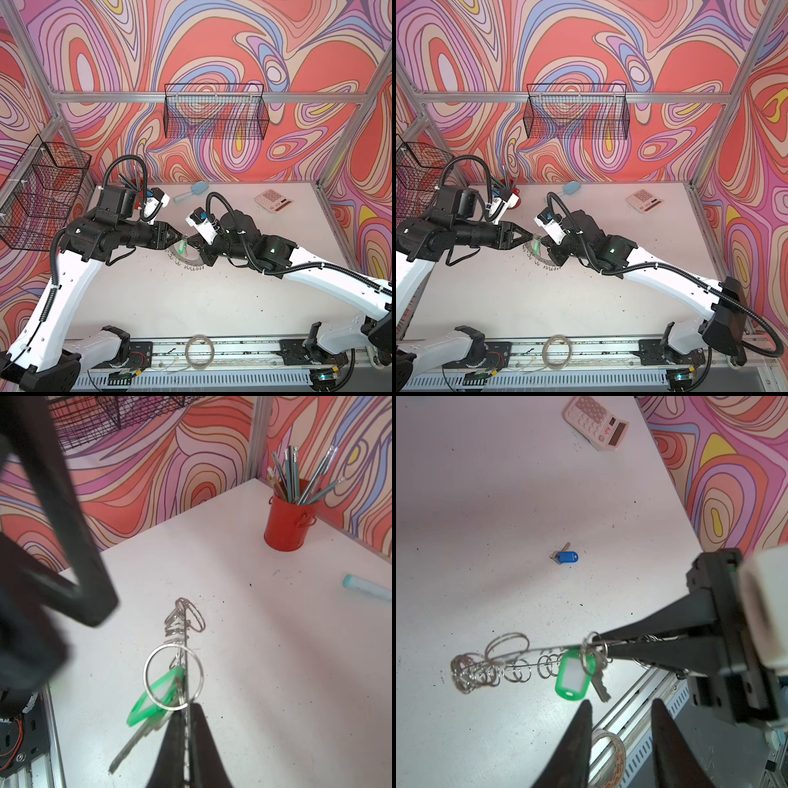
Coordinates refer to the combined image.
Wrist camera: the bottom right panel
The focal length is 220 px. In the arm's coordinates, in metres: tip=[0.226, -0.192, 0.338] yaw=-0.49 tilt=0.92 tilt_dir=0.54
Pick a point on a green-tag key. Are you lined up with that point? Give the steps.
Green-tag key: pixel (573, 679)
Spot straight below the gripper: (562, 695)
Gap right in the image ≈ 0.002 m
Gap up in the image ≈ 0.010 m
Image right, in the arm's axes = (cos(yaw), sin(yaw)) = (cos(-0.49), sin(-0.49)) = (0.882, -0.471)
Image up, in the arm's axes = (-sin(yaw), cos(yaw)) = (0.471, 0.882)
Move = gap right * image right + gap up * image up = 0.002 * (0.882, -0.471) + 0.010 * (0.471, 0.882) = (0.006, 0.008) m
Target = tip + move = (0.226, -0.192) + (0.006, 0.008) = (0.232, -0.184) m
Distance to move = sqrt(0.006^2 + 0.008^2) = 0.010 m
Lined up (within 0.02 m)? 0.010 < 0.02, so yes
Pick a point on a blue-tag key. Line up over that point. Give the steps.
Blue-tag key: pixel (567, 557)
Spot straight below the gripper: (562, 695)
Gap right in the image ≈ 0.085 m
Gap up in the image ≈ 0.208 m
Image right, in the arm's axes = (cos(yaw), sin(yaw)) = (cos(-0.49), sin(-0.49)) = (0.882, -0.471)
Image up, in the arm's axes = (-sin(yaw), cos(yaw)) = (0.471, 0.882)
Move = gap right * image right + gap up * image up = 0.085 * (0.882, -0.471) + 0.208 * (0.471, 0.882) = (0.173, 0.143) m
Target = tip + move = (0.226, -0.192) + (0.173, 0.143) = (0.399, -0.049) m
Distance to move = sqrt(0.173^2 + 0.143^2) = 0.224 m
Already lined up (within 0.02 m)? 0.224 >= 0.02, so no
